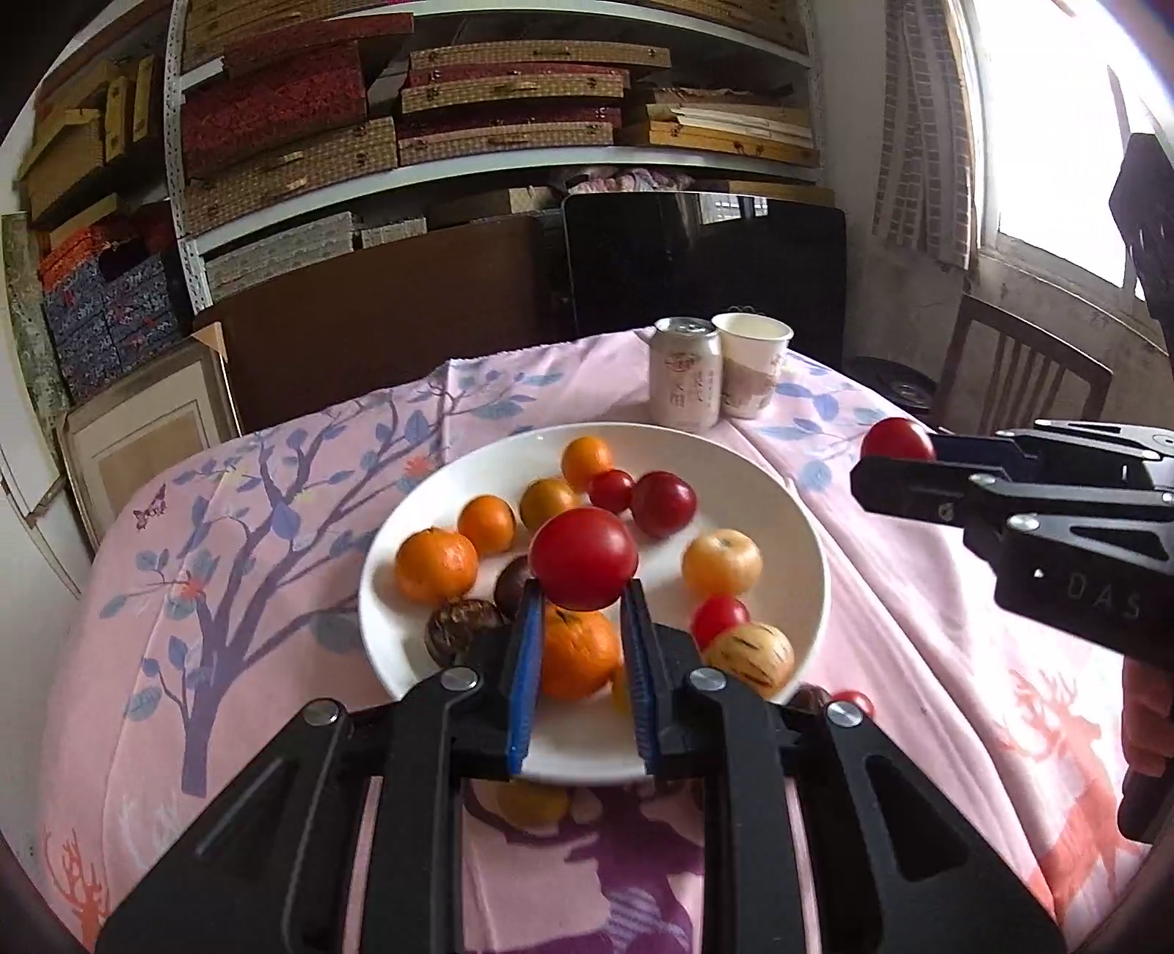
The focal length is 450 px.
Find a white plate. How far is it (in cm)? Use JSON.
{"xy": [580, 743], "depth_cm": 17.2}
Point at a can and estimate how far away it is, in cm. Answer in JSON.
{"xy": [682, 346], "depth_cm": 34.3}
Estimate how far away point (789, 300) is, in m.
1.185
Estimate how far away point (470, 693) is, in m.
0.076
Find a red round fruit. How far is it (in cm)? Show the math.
Pixel: (585, 555)
Edge pixels: (558, 514), (610, 604)
Span in pixels = sqrt((610 - 558)^2 + (604 - 514)^2) = 104 px
Actual span ≈ 2.8 cm
Distance = focal length * actual span / span in pixels = 450 * 2.8 / 104 = 12.1 cm
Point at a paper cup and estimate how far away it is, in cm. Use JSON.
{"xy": [756, 343], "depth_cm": 34.5}
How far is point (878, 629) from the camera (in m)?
0.209
